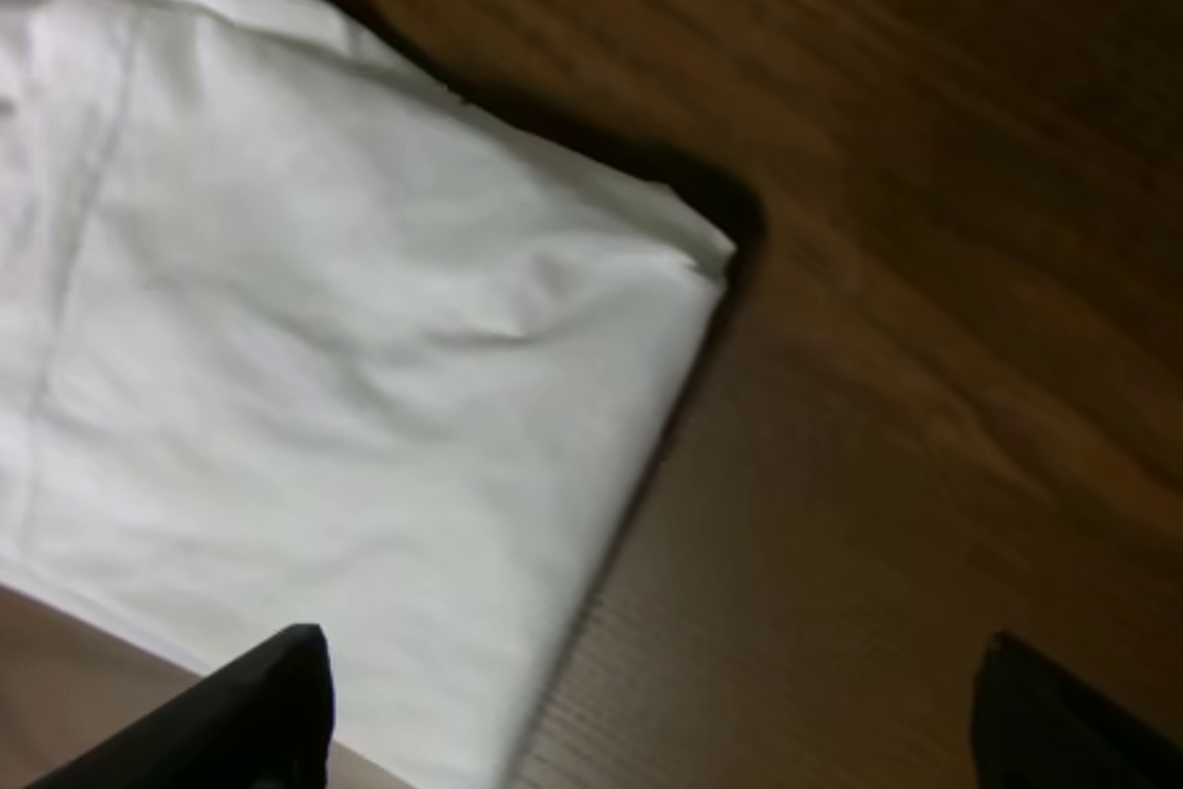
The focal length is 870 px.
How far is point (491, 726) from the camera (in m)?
0.260
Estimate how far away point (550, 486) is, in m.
0.250
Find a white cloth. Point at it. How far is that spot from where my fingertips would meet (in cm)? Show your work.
Where the fingertips would meet: pixel (651, 700), depth ≈ 9.5 cm
White cloth: pixel (254, 331), depth ≈ 25.1 cm
Ahead = object depth - fingertip depth = 25.1 - 9.5 = 15.6 cm
Right of the fingertips ≈ -11.6 cm
Down from the fingertips ≈ -5.0 cm
Distance = √(ahead² + right² + down²) = √(15.6² + (-11.6)² + (-5.0)²) = 20.1 cm
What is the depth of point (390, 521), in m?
0.255
